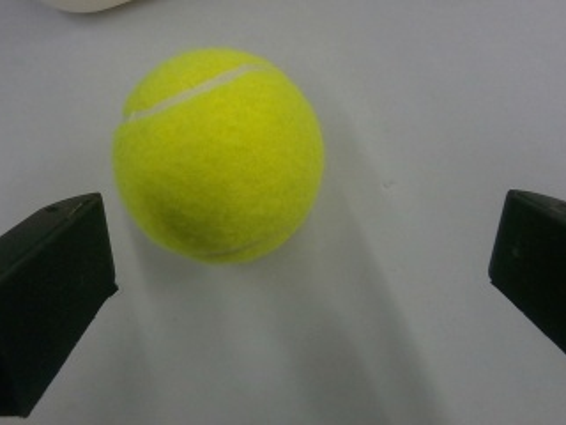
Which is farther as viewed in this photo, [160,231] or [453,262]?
[453,262]

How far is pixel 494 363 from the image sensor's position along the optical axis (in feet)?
0.46

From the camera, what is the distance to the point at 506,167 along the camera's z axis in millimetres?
165

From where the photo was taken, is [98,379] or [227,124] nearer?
[227,124]

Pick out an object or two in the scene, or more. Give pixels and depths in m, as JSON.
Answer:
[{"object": "ball", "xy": [218, 154], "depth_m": 0.095}]

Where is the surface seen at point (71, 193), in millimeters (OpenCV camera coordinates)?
(-88, -8, 157)

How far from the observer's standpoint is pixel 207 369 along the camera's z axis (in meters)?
0.14

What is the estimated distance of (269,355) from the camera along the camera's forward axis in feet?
0.46

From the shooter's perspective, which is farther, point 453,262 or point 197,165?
point 453,262

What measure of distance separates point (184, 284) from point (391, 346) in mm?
81

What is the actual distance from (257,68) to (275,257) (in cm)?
7.4

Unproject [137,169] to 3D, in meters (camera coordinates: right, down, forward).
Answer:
(-0.038, -0.011, 0.099)

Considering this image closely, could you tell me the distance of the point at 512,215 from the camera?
0.282ft

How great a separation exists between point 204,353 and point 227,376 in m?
0.01

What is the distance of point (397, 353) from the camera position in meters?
0.14

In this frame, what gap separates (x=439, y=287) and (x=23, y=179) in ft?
0.57

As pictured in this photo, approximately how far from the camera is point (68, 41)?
0.589 feet

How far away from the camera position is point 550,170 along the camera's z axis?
165mm
